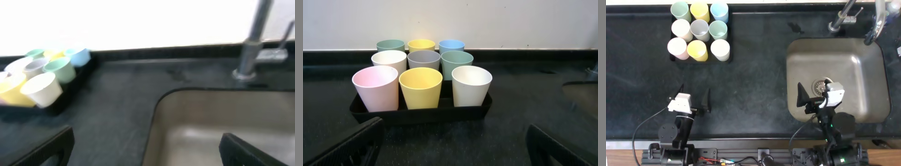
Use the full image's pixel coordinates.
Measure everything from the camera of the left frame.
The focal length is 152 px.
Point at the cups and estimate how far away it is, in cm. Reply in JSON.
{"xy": [42, 87], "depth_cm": 35.1}
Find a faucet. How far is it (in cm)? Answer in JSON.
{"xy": [251, 46], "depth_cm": 33.2}
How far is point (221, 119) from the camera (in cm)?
34.4
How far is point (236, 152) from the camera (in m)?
0.080
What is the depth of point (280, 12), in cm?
37.1
